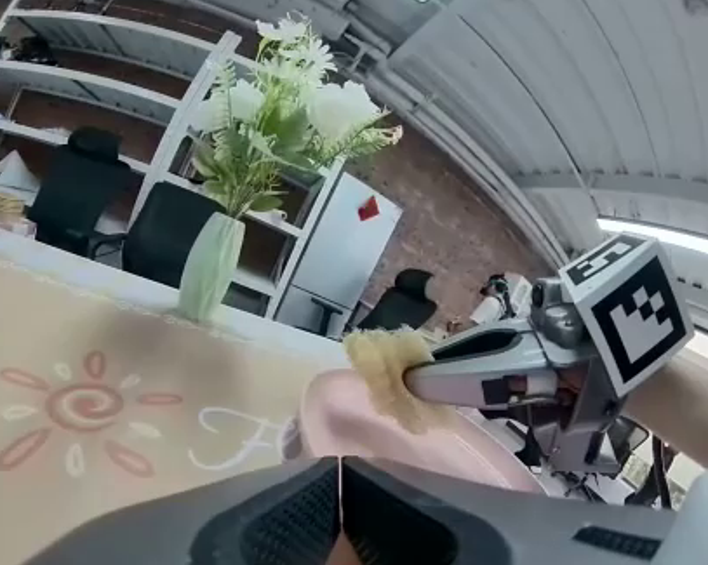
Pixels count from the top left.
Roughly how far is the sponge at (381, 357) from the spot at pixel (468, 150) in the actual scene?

2.87 m or so.

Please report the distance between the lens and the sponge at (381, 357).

0.20 m from the camera.

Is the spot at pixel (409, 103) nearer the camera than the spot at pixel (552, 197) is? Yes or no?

Yes.

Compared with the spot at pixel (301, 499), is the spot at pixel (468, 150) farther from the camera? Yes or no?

Yes.

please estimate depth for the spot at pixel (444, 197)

Maybe 2.79 m.

